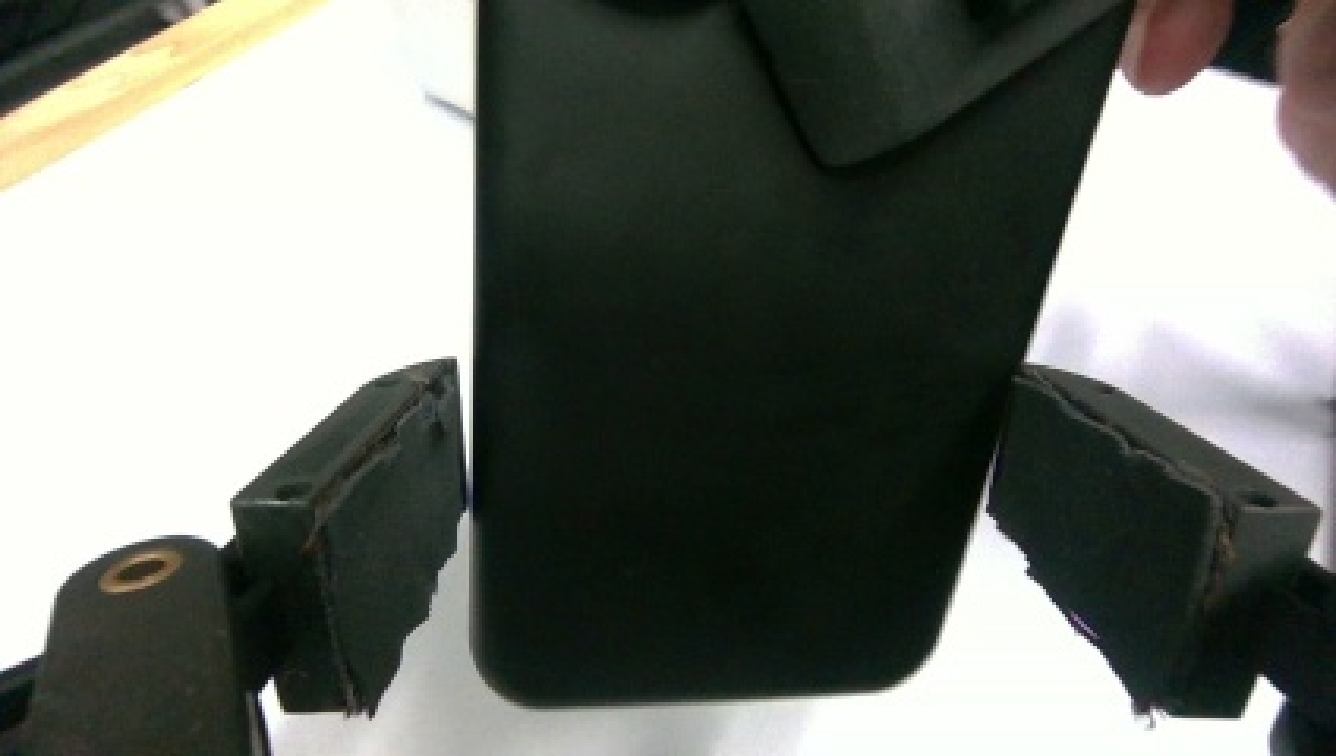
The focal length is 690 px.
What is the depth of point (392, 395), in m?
0.084
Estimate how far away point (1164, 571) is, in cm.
6.8
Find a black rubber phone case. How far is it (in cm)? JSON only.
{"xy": [767, 240], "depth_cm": 7.9}
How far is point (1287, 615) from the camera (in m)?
0.063
